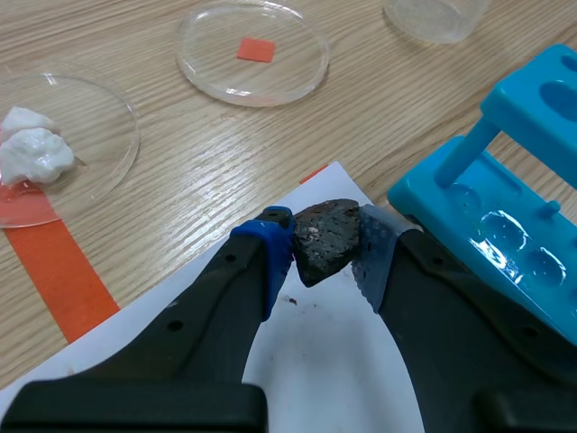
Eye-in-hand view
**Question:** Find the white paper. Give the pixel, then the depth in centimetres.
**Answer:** (339, 360), 13.8 cm

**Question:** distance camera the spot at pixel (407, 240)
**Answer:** Around 10.0 cm.

